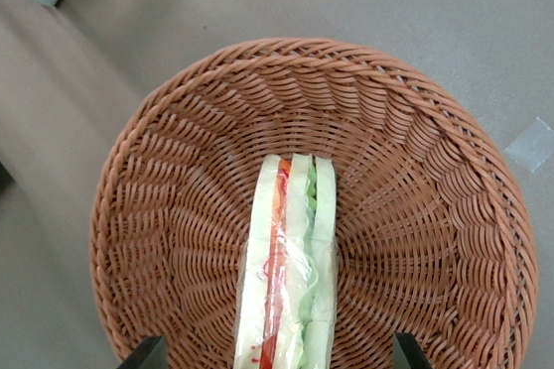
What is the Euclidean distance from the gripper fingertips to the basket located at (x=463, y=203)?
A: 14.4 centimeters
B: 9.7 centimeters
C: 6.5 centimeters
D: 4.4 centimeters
A

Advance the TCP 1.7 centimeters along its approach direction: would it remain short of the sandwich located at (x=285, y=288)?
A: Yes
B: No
A

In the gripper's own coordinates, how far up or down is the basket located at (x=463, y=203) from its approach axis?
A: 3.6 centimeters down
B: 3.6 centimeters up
B

